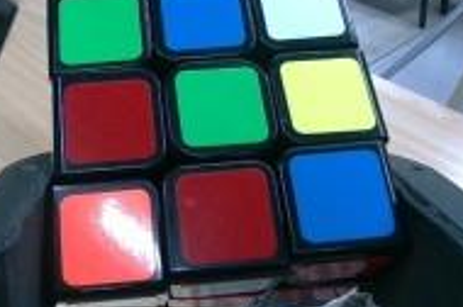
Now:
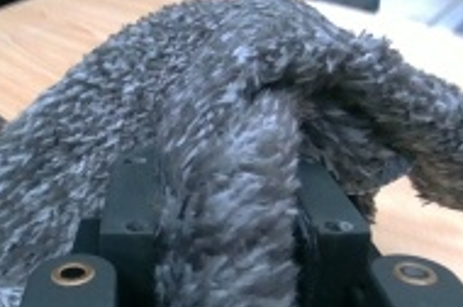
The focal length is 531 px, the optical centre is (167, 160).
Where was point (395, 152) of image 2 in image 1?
moved
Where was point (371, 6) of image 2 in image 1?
hidden
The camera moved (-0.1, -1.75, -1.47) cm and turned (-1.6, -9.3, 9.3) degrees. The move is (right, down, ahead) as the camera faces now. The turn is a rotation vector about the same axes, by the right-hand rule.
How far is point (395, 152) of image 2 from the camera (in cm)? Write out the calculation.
Match in image 1: it moved, so can't triangulate
Depth ~ 10.3 cm
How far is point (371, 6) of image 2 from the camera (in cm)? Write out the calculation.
Match in image 1: hidden, so can't triangulate
Depth ~ 193.0 cm
